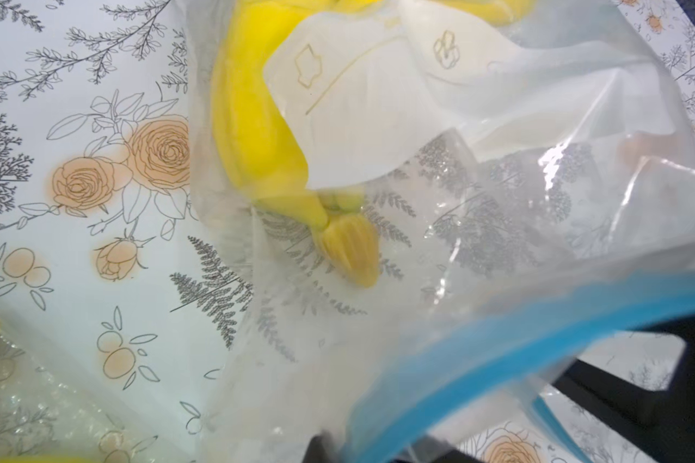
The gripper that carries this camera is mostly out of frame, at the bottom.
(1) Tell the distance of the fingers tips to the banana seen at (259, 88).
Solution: 0.120 meters
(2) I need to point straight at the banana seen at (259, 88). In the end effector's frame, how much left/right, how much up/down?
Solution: left: 0.029 meters, up: 0.074 meters
